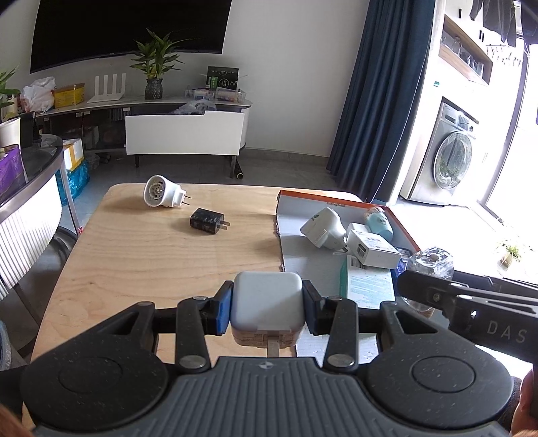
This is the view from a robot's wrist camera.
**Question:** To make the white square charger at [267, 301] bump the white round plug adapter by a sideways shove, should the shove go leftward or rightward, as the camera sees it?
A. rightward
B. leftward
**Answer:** B. leftward

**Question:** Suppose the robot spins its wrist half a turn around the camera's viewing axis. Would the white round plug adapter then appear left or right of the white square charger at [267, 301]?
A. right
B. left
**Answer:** A. right

